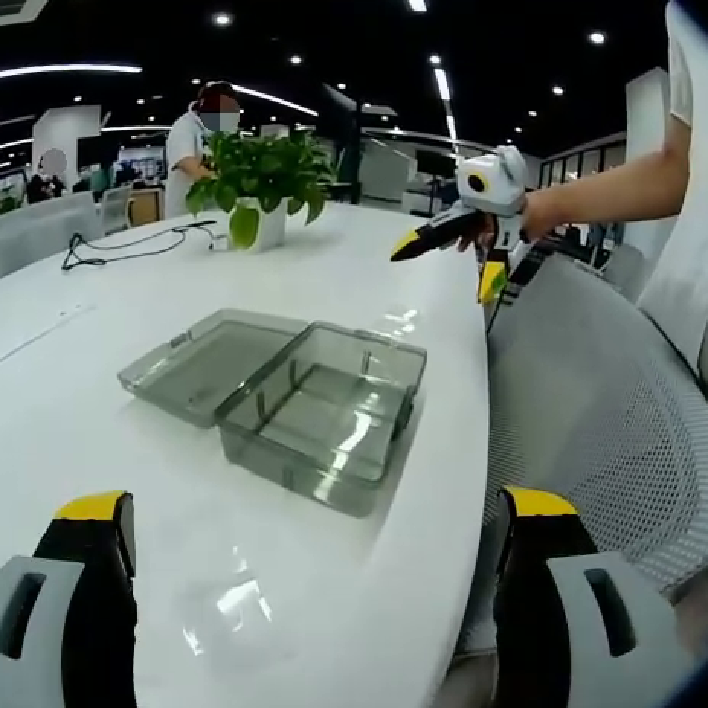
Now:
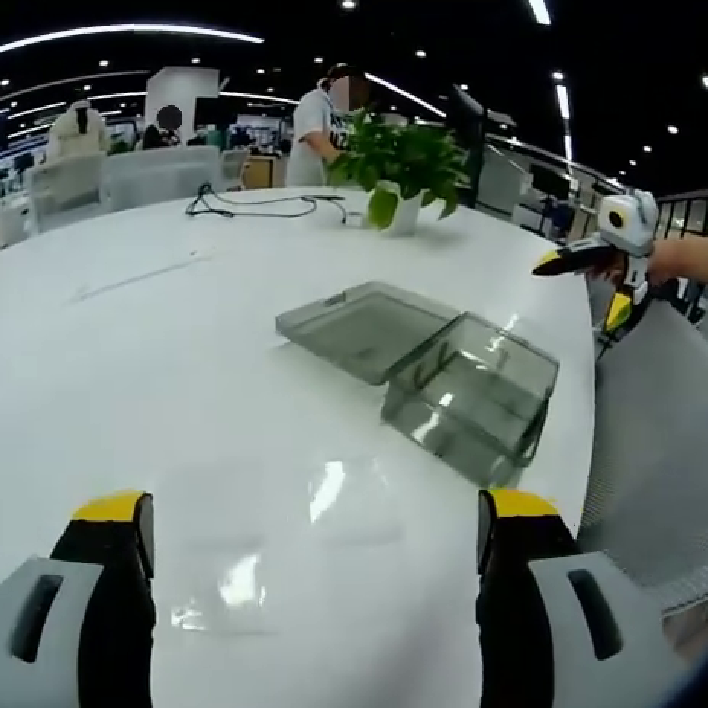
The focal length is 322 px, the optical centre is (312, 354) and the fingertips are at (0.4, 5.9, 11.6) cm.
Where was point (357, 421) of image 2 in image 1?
[202, 469]
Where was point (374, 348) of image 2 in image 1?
[208, 389]
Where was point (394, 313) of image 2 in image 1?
[247, 338]
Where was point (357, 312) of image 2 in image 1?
[210, 345]
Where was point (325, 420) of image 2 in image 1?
[171, 473]
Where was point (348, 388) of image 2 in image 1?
[191, 435]
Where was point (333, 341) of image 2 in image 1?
[175, 386]
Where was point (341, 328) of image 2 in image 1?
[189, 369]
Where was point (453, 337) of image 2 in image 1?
[304, 352]
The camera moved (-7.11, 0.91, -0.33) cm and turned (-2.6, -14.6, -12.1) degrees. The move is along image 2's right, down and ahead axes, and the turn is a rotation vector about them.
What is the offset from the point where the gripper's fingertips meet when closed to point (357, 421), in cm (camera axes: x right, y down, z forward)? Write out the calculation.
Match in image 1: (202, 469)
Lens distortion: too large to triangulate
Estimated depth ≈ 23.7 cm
Right of the camera ≈ 3.4 cm
Down from the camera ≈ 5.1 cm
Offset = (right, down, depth) - fingertips = (3.4, 5.1, 23.7) - (0.4, 5.9, 11.6) = (3.0, -0.8, 12.1) cm
Would closing now pinch that exact spot? no
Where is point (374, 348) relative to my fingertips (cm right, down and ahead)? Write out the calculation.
Match in image 1: (208, 389)
Lens distortion: small
Without the rotation = (208, 389) rotated by (2.6, 14.6, 12.1) degrees = (290, 360)
Shift in x = 290 - 374 = -84 px
Pixels from centre = 290 - 312 = -22 px
Depth = (focal length · move right - pixels from centre · move ahead) / shift = (322 · (-7.11) - (-22) · (-0.33)) / (-84) = (-2289.42 - 7.26) / (-84) = -2296.68 / (-84) = 27.3 cm
Right of the camera = (x - centre x) · depth / focal length = (374 - 312) · 27.3 / 322 = 5.3 cm
Down from the camera = (y - centre y) · depth / focal length = (348 - 354) · 27.3 / 322 = -0.5 cm
Offset = (right, down, depth) - fingertips = (5.3, -0.5, 27.3) - (0.4, 5.9, 11.6) = (4.9, -6.4, 15.7) cm
Would closing now pinch that exact spot? no
